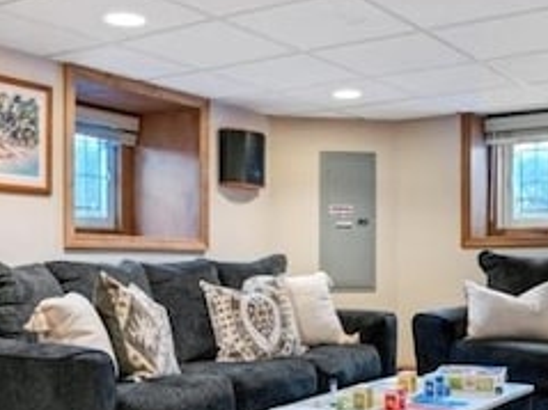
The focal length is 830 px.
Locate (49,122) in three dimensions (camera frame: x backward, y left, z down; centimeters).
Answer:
(-408, 109, -39)

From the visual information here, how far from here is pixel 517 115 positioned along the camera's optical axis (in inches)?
216

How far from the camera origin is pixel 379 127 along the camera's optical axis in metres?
5.88

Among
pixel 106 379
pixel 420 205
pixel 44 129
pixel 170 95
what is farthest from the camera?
pixel 420 205

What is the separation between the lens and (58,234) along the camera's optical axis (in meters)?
4.11

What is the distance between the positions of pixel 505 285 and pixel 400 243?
3.67 ft

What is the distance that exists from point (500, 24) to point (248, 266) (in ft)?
6.19

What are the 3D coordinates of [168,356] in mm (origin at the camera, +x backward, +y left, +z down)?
(-3429, 436, 631)

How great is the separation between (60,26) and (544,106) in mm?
3155

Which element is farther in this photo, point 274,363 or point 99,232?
point 99,232

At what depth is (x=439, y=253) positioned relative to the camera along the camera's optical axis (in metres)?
5.64

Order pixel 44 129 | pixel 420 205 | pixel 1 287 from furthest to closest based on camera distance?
pixel 420 205
pixel 44 129
pixel 1 287

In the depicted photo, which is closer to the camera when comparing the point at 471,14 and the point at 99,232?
the point at 471,14

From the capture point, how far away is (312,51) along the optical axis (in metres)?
3.94

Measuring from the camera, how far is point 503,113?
5507 millimetres

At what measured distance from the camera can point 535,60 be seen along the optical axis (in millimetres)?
4106

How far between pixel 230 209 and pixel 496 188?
1816 mm

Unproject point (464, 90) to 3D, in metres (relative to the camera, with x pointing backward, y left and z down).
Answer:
(-4.80, -1.10, -0.65)

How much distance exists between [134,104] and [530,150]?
2.62 meters

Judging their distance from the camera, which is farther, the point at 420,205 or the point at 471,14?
the point at 420,205

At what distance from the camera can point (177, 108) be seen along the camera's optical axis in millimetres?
5096

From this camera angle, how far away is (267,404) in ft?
11.4

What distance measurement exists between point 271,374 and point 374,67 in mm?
1677
